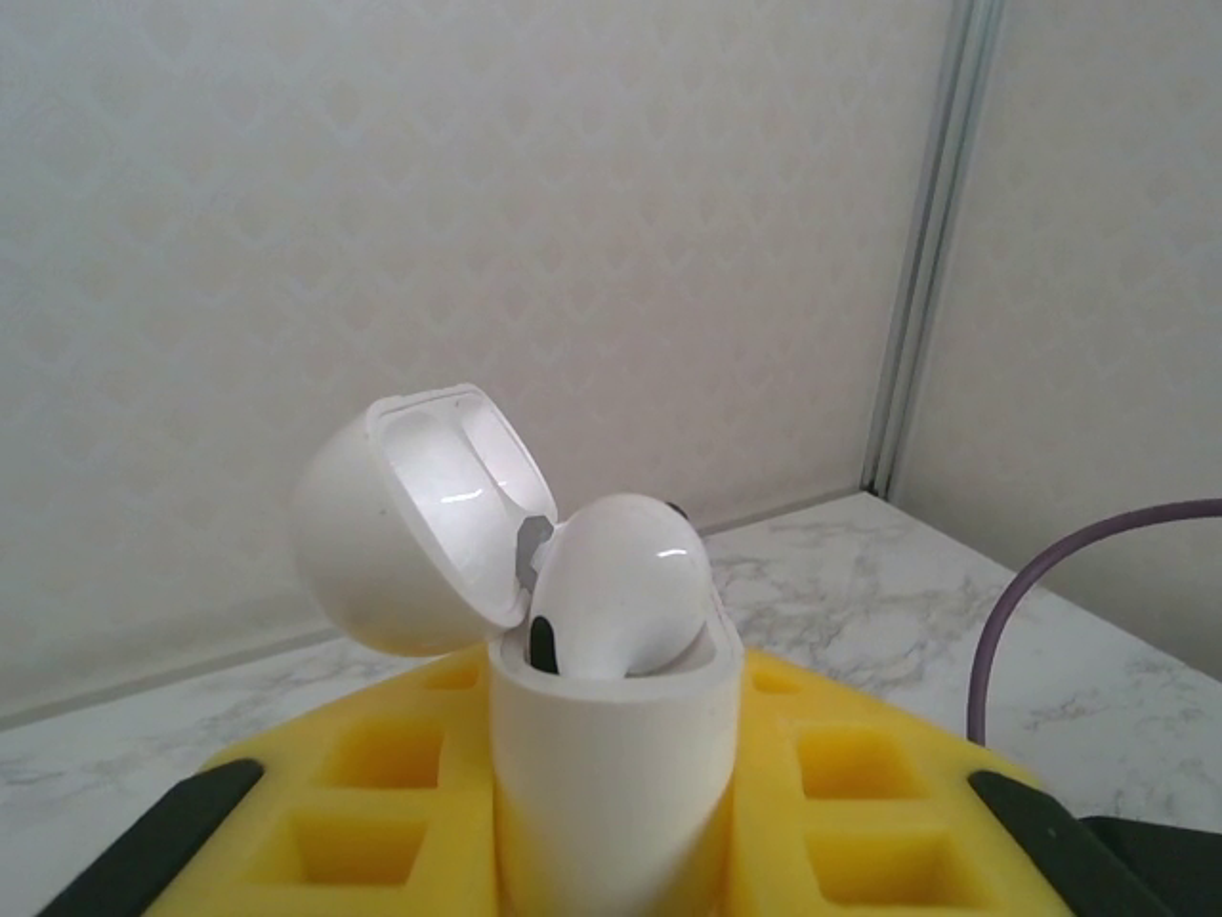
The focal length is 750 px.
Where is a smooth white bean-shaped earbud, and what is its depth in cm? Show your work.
Location: (621, 600)
Endpoints: (535, 587), (711, 587)
Span in the image = 711 - 535 = 176 px
Actual span ≈ 1.5 cm
Distance = focal length * actual span / span in the image = 750 * 1.5 / 176 = 6.4 cm
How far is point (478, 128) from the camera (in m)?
0.547
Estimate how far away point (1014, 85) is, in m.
0.746
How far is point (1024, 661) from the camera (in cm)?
63.3
